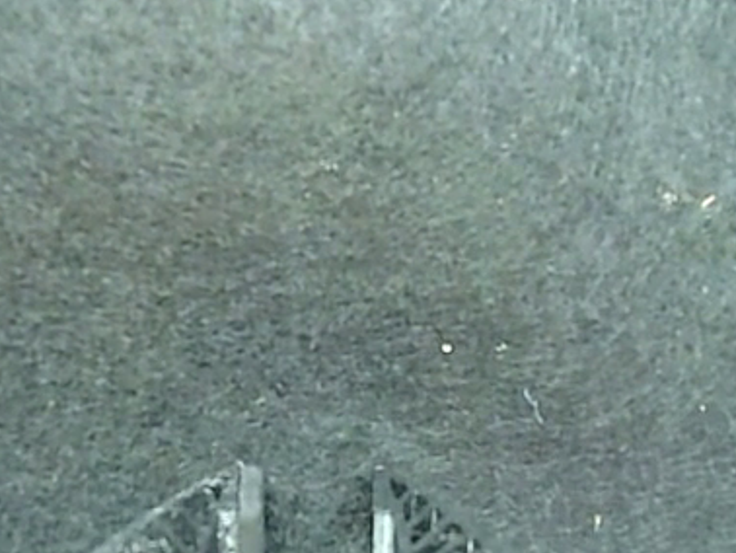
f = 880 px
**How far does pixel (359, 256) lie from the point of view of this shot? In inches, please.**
4.7

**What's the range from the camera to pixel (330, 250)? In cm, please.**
11.9

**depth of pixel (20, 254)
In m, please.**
0.114

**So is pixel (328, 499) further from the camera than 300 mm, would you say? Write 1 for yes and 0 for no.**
0

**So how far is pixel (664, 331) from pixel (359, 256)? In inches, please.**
1.7

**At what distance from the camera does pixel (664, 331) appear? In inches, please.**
4.9

